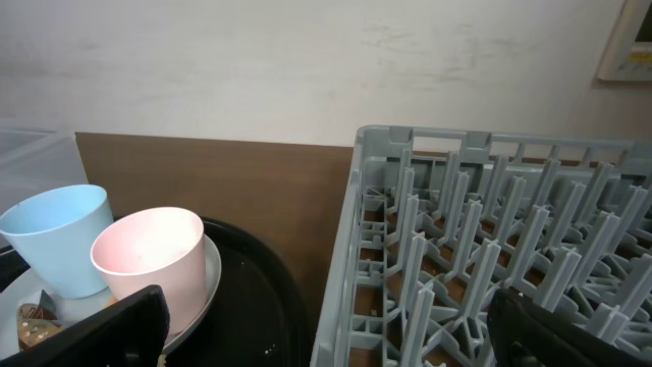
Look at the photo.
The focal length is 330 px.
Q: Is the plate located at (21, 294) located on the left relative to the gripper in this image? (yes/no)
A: yes
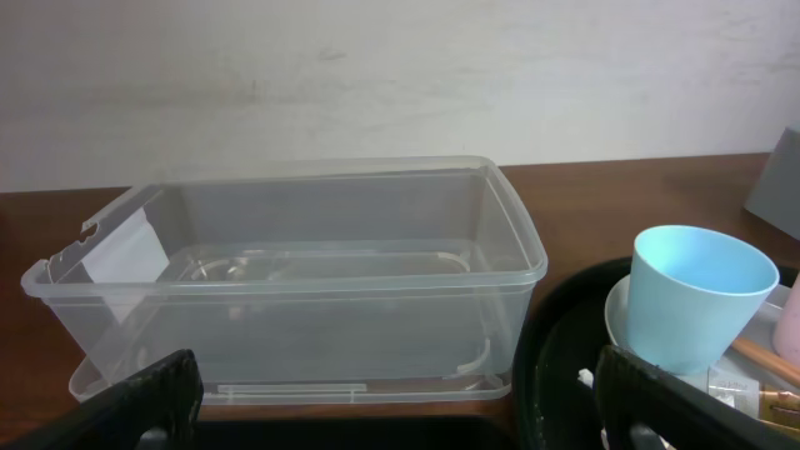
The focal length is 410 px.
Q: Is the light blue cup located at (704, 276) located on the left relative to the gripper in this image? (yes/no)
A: no
